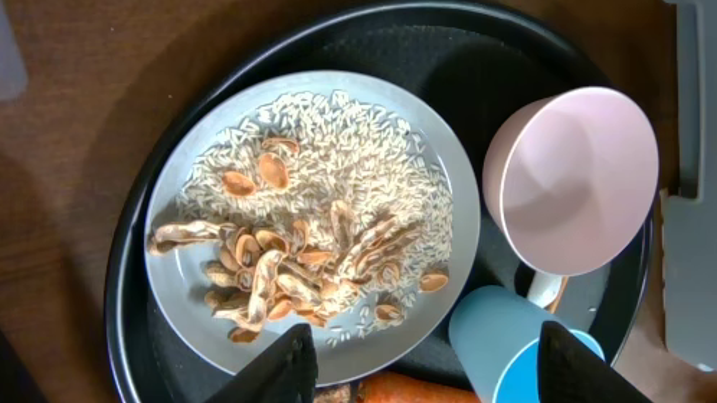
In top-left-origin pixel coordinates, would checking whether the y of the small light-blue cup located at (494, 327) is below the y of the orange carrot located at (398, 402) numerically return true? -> yes
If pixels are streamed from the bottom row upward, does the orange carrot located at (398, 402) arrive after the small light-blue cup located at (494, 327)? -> no
